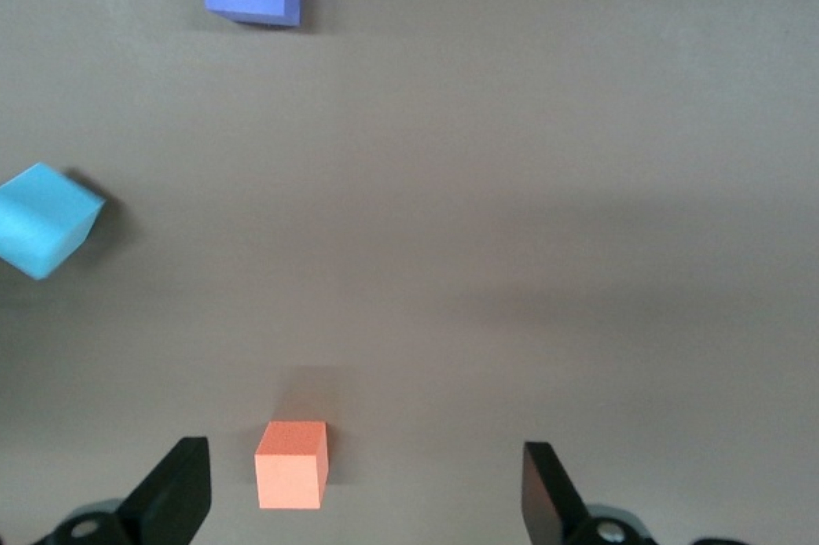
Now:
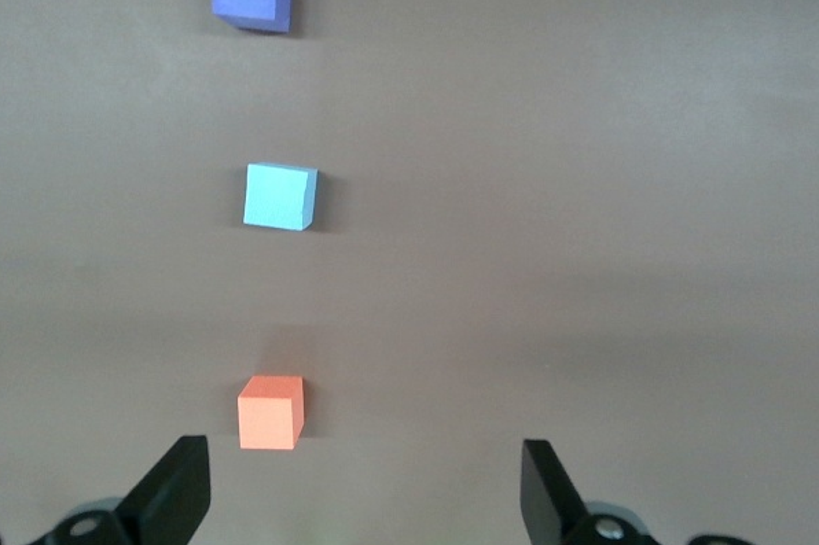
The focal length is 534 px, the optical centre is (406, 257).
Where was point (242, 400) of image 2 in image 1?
[260, 457]
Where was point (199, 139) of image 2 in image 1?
[196, 157]
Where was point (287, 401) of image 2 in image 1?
[311, 458]
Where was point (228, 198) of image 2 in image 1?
[234, 225]
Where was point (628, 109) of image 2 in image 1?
[710, 112]
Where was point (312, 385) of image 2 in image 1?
[337, 429]
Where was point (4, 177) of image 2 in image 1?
out of view
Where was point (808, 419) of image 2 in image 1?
out of view
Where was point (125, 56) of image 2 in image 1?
[102, 60]
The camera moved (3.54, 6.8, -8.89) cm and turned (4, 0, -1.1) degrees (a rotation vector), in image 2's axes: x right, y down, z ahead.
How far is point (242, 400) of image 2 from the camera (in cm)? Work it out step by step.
Match in image 1: (260, 457)
Lens distortion: small
Corrected for the turn = (260, 457) rotated by (-4, 0, 1.1) degrees = (251, 498)
Shift in y = 498 - 400 = 98 px
Pixels from centre = 498 - 257 = 241 px
Depth = (focal length × move down - pixels from centre × move ahead) / shift = (534 × 6.8 - 241 × (-8.89)) / 98 = (3631.2 - (-2142.49)) / 98 = 5773.69 / 98 = 58.9 cm
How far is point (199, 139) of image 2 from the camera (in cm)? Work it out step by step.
Match in image 1: (196, 157)
Lens distortion: small
Corrected for the turn = (196, 157) rotated by (-4, 0, 1.1) degrees = (200, 191)
Shift in y = 191 - 139 = 52 px
Pixels from centre = 191 - 257 = -66 px
Depth = (focal length × move down - pixels from centre × move ahead) / shift = (534 × 6.8 - (-66) × (-8.89)) / 52 = (3631.2 - 586.74) / 52 = 3044.46 / 52 = 58.5 cm
